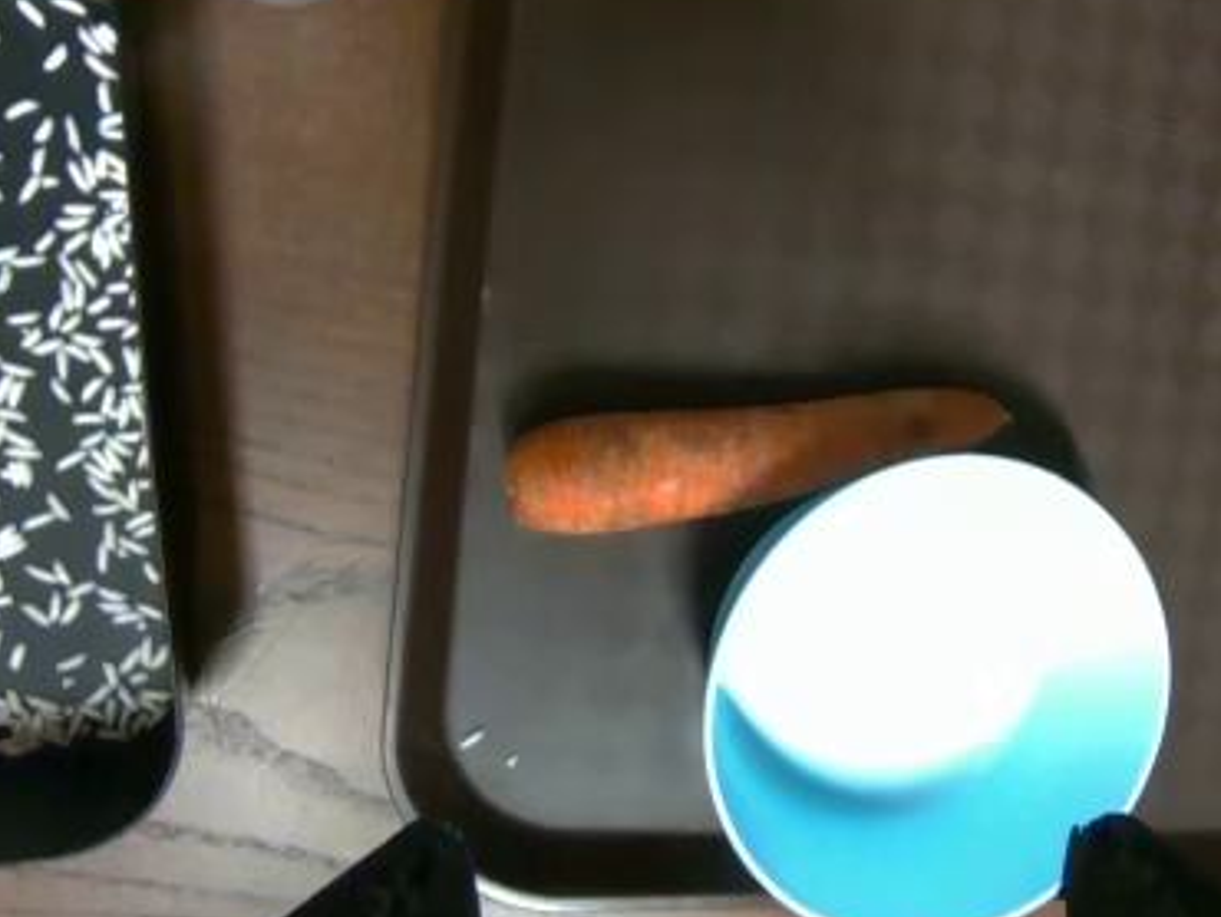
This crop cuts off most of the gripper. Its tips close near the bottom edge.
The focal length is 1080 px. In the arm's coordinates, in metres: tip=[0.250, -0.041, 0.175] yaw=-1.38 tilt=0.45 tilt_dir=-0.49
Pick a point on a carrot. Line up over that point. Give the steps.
Carrot: pixel (612, 473)
Going straight down, the gripper lands at: (548, 544)
Offset right in the image ~ 0.011 m
Offset up in the image ~ 0.021 m
Image right, in the arm's axes = (cos(yaw), sin(yaw)) = (cos(-1.38), sin(-1.38)) = (0.190, -0.982)
Image up, in the arm's axes = (-sin(yaw), cos(yaw)) = (0.982, 0.190)
Move = offset right * image right + offset up * image up = 0.011 * (0.190, -0.982) + 0.021 * (0.982, 0.190) = (0.023, -0.007) m
Goal = tip + move = (0.250, -0.041) + (0.023, -0.007) = (0.273, -0.048) m
Length of the move = sqrt(0.023**2 + (-0.007)**2) = 0.024 m
Lined up before the move (within 0.02 m)? 0.024 >= 0.02, so no
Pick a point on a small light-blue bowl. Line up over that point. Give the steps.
Small light-blue bowl: pixel (935, 691)
Going straight down, the gripper lands at: (548, 544)
Offset right in the image ~ 0.107 m
Offset up in the image ~ -0.045 m
Image right, in the arm's axes = (cos(yaw), sin(yaw)) = (cos(-1.38), sin(-1.38)) = (0.190, -0.982)
Image up, in the arm's axes = (-sin(yaw), cos(yaw)) = (0.982, 0.190)
Move = offset right * image right + offset up * image up = 0.107 * (0.190, -0.982) + (-0.045) * (0.982, 0.190) = (-0.024, -0.114) m
Goal = tip + move = (0.250, -0.041) + (-0.024, -0.114) = (0.226, -0.155) m
Length of the move = sqrt((-0.024)**2 + (-0.114)**2) = 0.116 m
Lined up before the move (within 0.02 m)? 0.116 >= 0.02, so no
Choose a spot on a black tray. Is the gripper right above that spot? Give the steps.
Black tray: pixel (1120, 159)
Going straight down, the gripper lands at: (548, 544)
Offset right in the image ~ 0.159 m
Offset up in the image ~ 0.105 m
Image right, in the arm's axes = (cos(yaw), sin(yaw)) = (cos(-1.38), sin(-1.38)) = (0.190, -0.982)
Image up, in the arm's axes = (-sin(yaw), cos(yaw)) = (0.982, 0.190)
Move = offset right * image right + offset up * image up = 0.159 * (0.190, -0.982) + 0.105 * (0.982, 0.190) = (0.133, -0.136) m
Goal = tip + move = (0.250, -0.041) + (0.133, -0.136) = (0.383, -0.177) m
Length of the move = sqrt(0.133**2 + (-0.136)**2) = 0.190 m
Lined up (within 0.02 m)? 0.190 >= 0.02, so no
